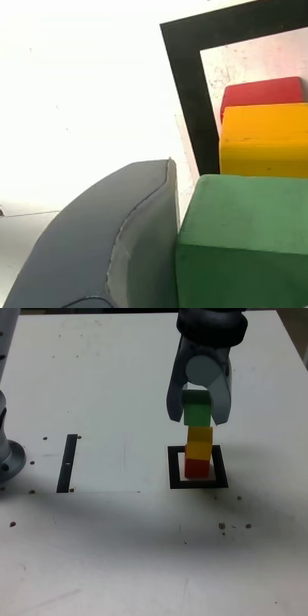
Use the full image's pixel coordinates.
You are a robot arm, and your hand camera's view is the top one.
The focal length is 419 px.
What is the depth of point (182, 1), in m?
0.22
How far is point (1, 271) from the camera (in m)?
0.36
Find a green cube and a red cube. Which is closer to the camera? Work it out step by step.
Green cube: pixel (249, 248), depth ≈ 10.9 cm
Red cube: pixel (263, 93), depth ≈ 21.7 cm
Comparison: 10.9 < 21.7
Answer: green cube
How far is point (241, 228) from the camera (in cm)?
11.5
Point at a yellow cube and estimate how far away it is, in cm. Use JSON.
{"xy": [269, 141], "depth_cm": 17.2}
